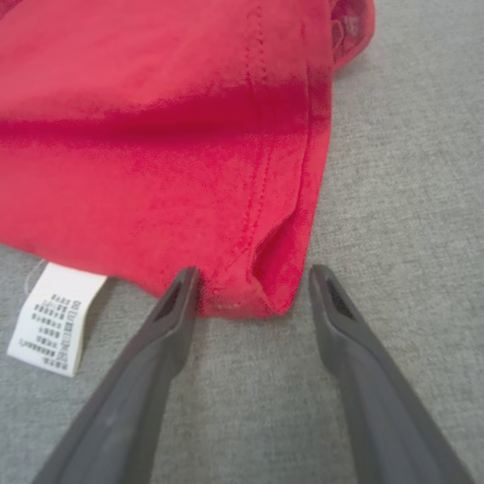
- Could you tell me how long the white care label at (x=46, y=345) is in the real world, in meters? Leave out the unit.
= 0.034
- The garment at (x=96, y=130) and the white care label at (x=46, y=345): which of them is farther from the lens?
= garment
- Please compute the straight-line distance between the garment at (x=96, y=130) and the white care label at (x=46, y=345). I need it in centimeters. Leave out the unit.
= 8.9
